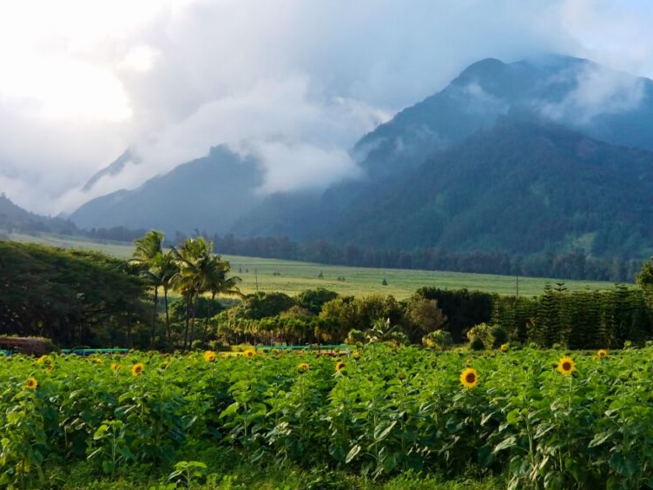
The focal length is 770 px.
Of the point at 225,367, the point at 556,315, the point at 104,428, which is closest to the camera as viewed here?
the point at 104,428

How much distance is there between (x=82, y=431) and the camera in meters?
9.33

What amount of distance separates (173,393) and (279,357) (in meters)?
3.21

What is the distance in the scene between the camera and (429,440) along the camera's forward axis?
848cm

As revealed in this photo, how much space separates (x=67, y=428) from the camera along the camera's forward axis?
9.10 metres

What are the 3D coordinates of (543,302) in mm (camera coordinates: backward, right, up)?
(-50037, 14217, -3793)

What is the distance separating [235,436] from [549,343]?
140ft

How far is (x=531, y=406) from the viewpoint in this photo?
7.70 meters

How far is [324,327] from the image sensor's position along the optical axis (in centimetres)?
6231

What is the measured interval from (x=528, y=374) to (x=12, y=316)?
60.9 meters

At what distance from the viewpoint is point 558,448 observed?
7.33 metres

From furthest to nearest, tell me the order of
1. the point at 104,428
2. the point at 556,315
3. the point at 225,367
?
the point at 556,315, the point at 225,367, the point at 104,428

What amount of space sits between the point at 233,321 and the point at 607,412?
65.8m

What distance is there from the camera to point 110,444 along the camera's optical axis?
867 cm

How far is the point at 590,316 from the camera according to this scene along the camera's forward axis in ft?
158

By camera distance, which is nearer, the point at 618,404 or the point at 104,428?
the point at 618,404

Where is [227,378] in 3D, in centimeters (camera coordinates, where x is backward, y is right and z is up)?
(-1062, -136, -183)

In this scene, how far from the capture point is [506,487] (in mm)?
8105

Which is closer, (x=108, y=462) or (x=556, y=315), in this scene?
(x=108, y=462)

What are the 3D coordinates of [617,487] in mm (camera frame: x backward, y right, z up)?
(-7094, 2720, -2267)

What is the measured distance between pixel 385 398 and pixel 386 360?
229 cm

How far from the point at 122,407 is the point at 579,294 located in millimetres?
44278

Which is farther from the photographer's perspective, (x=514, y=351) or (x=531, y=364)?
(x=514, y=351)
